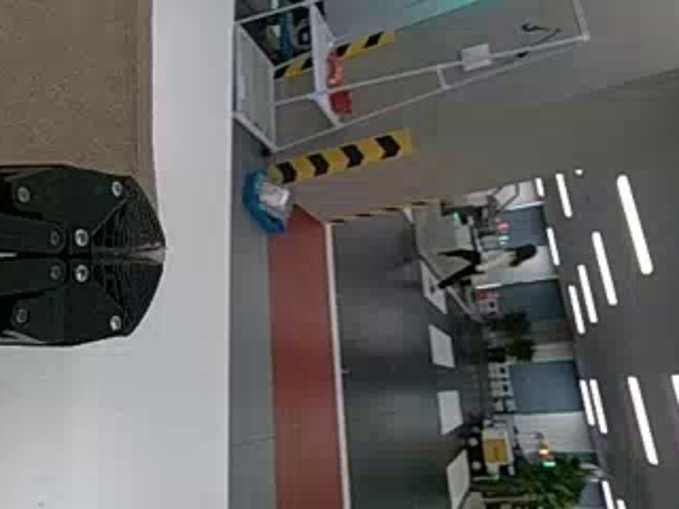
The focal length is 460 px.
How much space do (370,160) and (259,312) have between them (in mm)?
948

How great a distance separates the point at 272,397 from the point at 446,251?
5.219 meters

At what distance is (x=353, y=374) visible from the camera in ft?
11.180

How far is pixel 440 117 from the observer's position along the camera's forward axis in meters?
2.212

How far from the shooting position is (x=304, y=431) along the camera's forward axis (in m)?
2.503

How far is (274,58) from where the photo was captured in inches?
108.21

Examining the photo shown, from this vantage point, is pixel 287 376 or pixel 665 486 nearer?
pixel 287 376

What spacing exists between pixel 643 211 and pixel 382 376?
3.752 meters

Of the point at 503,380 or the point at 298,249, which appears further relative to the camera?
the point at 503,380

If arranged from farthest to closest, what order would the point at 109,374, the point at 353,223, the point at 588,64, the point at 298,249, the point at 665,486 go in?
the point at 665,486
the point at 353,223
the point at 298,249
the point at 588,64
the point at 109,374

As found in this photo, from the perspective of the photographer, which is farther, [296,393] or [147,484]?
[296,393]

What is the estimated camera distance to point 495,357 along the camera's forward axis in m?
14.328

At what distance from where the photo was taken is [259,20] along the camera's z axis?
2767 mm

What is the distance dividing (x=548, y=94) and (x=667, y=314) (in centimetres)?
444.1

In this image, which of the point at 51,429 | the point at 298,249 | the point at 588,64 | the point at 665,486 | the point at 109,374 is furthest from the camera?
the point at 665,486

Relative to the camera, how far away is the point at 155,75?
1.653 ft

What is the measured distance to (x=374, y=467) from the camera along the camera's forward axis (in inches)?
136.51

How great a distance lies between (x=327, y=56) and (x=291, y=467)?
2.063 meters

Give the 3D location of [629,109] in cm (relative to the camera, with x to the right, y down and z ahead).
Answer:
(130.4, -65.7, 212.9)

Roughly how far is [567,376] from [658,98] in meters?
13.699

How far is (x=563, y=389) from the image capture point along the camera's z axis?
45.598 ft

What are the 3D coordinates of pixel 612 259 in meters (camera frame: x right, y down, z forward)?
(4.288, 0.084, 7.446)

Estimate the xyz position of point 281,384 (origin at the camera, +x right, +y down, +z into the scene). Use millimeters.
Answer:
(-303, 670, 2354)
